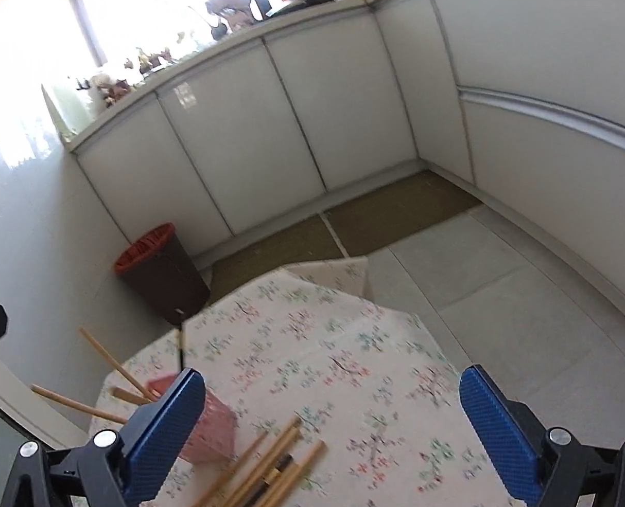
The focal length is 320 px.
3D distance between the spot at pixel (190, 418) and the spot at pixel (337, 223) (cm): 110.1
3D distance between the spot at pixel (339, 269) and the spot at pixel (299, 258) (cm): 50.3
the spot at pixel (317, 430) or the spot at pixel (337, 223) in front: spot at pixel (317, 430)
